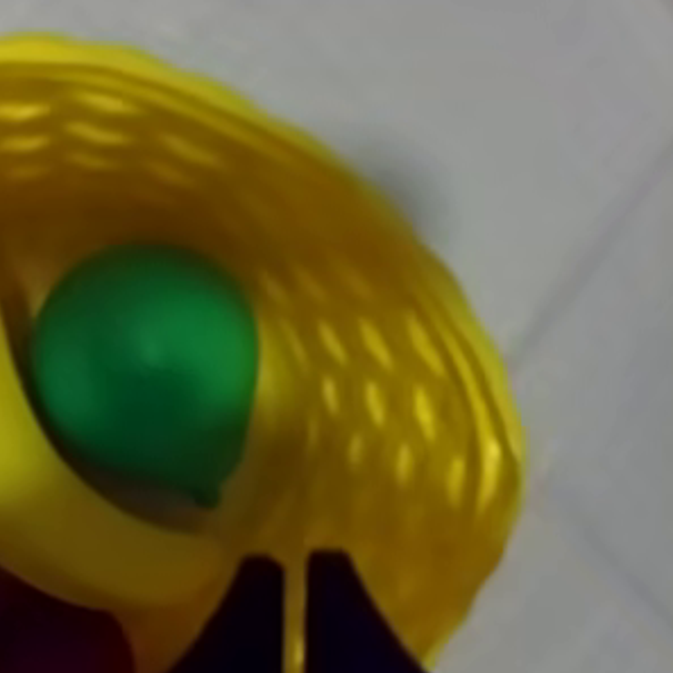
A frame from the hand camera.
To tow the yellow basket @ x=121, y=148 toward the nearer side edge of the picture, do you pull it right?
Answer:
no
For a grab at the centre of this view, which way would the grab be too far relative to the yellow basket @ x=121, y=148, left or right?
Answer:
right
